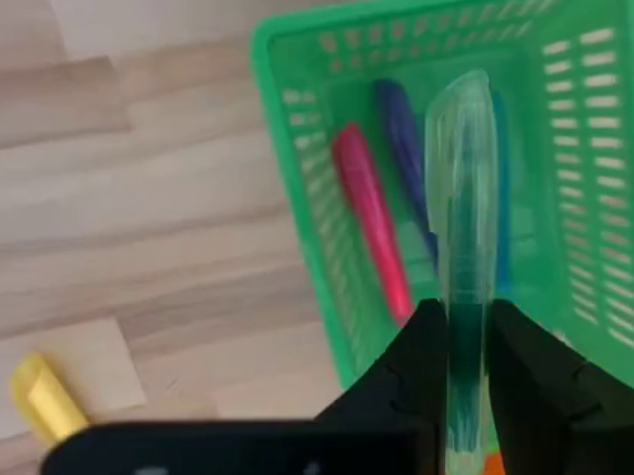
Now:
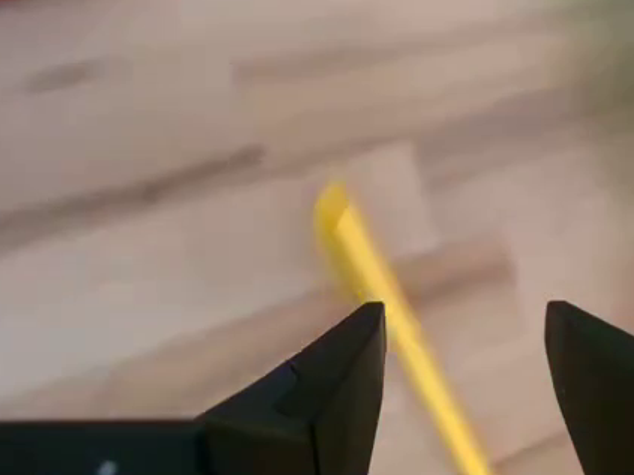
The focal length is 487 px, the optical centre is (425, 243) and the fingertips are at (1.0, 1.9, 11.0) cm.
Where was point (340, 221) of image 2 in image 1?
[32, 390]
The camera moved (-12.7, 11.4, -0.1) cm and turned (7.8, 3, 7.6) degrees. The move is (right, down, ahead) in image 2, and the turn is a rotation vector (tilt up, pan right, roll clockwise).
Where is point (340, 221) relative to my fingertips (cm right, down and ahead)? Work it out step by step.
In image 1: (32, 390)
Lens distortion: small
Corrected for the turn = (32, 390) rotated by (-7.8, -3, -7.6) degrees = (-8, 534)
Disparity in x = -8 - 340 = -348 px
Pixels from centre = -8 - 425 = -433 px
Depth = (focal length × move right - pixels from centre × move ahead) / disparity = (487 × (-12.7) - (-433) × (-0.1)) / (-348) = (-6184.9 - 43.3) / (-348) = -6228.2 / (-348) = 17.9 cm
Right of the camera = (x - centre x) × depth / focal length = (340 - 425) × 17.9 / 487 = -3.1 cm
Down from the camera = (y - centre y) × depth / focal length = (221 - 243) × 17.9 / 487 = -0.8 cm
From the fingertips = (right, down, depth) - fingertips = (-3.1, -0.8, 17.9) - (1.0, 1.9, 11.0) = (-4.1, -2.7, 6.9) cm
Between the fingers? no
